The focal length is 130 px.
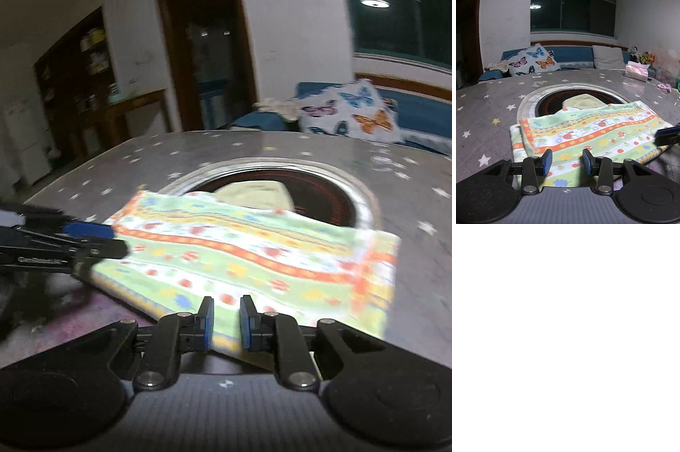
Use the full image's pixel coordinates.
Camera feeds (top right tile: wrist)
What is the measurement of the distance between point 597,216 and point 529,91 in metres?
0.373

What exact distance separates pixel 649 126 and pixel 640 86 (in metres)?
0.321

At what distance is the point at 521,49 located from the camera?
1.631 metres

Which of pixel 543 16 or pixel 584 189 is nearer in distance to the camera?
pixel 584 189

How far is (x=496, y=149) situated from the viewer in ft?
0.591

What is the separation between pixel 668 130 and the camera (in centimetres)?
16.0

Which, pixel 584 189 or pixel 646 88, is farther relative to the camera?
pixel 646 88

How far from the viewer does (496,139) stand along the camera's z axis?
0.655 ft

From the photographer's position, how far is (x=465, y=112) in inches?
10.69

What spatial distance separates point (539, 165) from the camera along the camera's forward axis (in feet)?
0.322

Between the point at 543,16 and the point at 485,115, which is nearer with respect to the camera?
the point at 485,115

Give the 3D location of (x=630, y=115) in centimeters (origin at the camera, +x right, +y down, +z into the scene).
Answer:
(13.9, 0.6, 25.9)

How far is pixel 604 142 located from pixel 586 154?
0.068m

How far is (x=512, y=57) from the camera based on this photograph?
4.573 feet

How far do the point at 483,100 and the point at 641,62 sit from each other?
2540mm

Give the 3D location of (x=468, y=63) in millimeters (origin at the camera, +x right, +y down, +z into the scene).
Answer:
(-2676, -1395, 2507)

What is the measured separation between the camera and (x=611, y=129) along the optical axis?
20.5 centimetres
